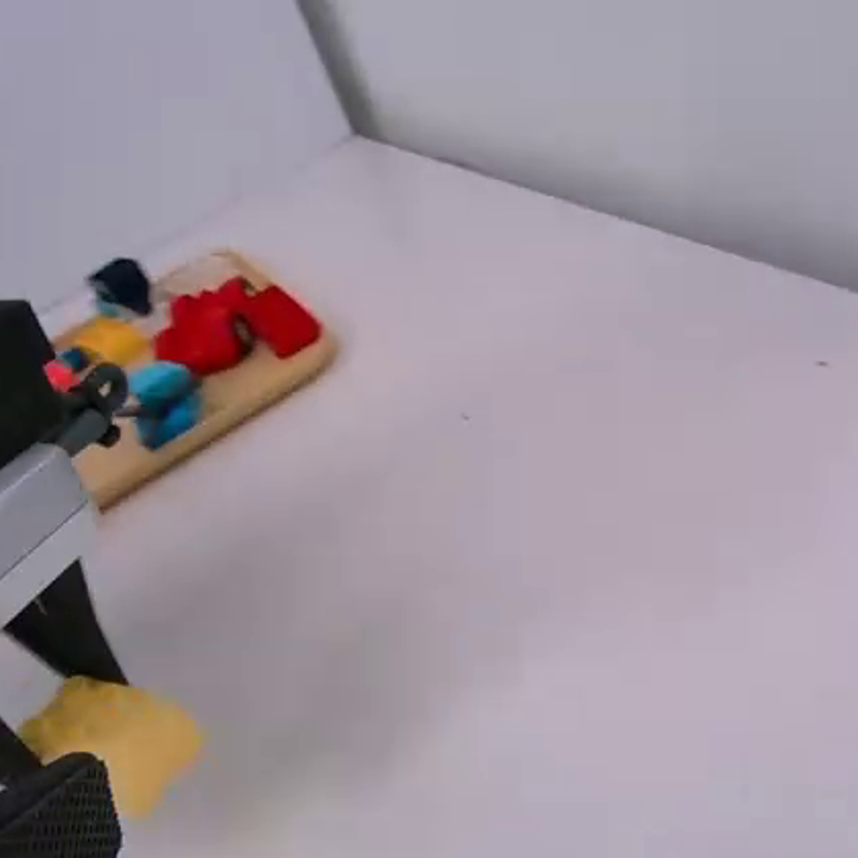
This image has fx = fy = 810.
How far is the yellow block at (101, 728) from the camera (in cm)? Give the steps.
Real size: about 4.6 cm
Edges: (55, 697), (177, 778)
Size in the image = sqrt((177 - 55)^2 + (778 - 697)^2) = 146 px
Distance = focal length * real size / size in the image = 810 * 4.6 / 146 = 25.5 cm
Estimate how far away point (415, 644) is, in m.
0.32
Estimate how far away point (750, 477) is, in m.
0.33
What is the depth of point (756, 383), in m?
0.37
